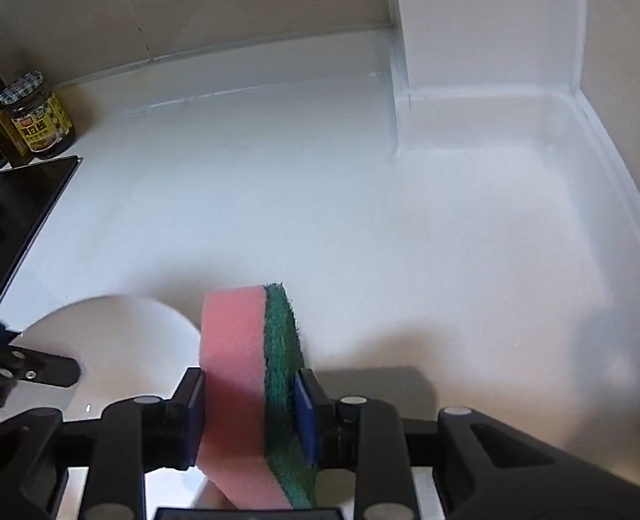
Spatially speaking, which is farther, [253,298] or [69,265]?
[69,265]

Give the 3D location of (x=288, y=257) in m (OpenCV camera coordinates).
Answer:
(-0.023, -0.002, 0.346)

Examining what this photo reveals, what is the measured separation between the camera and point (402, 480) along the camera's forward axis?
6.8 centimetres

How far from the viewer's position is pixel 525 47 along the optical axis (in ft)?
1.051

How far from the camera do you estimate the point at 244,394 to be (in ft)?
0.413

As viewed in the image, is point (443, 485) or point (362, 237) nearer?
point (443, 485)

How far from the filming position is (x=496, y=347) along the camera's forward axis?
272 millimetres

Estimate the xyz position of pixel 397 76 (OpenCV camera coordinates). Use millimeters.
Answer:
(69, -156, 385)

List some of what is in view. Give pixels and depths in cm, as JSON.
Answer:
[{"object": "white pillar", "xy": [473, 11], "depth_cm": 30.6}, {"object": "white counter", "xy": [326, 208], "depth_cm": 37.4}]

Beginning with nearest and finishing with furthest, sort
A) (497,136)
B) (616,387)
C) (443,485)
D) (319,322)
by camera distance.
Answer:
(443,485) < (616,387) < (319,322) < (497,136)

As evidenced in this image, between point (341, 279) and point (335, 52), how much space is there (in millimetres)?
282

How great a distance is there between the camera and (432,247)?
331mm

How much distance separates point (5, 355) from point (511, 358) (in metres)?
0.284

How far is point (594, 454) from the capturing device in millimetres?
217

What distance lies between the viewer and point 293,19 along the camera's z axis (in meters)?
0.467

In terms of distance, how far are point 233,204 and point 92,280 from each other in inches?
5.33

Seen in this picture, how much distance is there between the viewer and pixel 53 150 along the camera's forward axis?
1.682 ft

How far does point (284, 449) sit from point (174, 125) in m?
0.454
